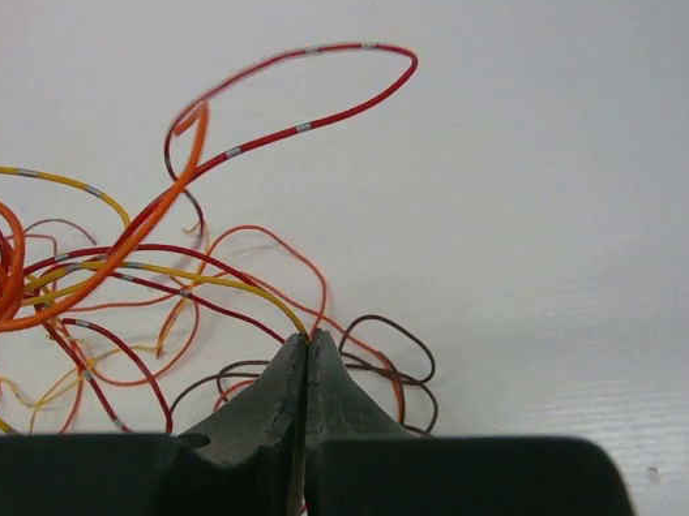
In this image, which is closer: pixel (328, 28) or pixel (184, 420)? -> pixel (184, 420)
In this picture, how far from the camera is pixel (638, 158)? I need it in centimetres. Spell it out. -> twenty-five centimetres
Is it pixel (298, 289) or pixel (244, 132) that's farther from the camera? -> pixel (244, 132)
